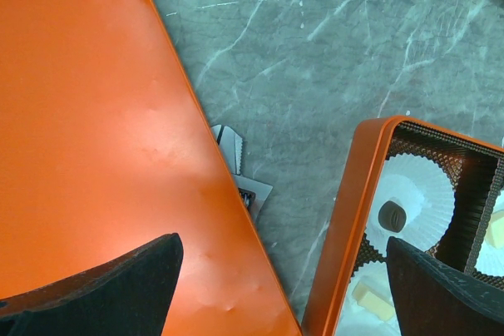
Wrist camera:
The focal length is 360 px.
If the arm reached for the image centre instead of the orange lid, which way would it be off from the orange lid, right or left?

right

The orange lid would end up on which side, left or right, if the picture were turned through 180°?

right

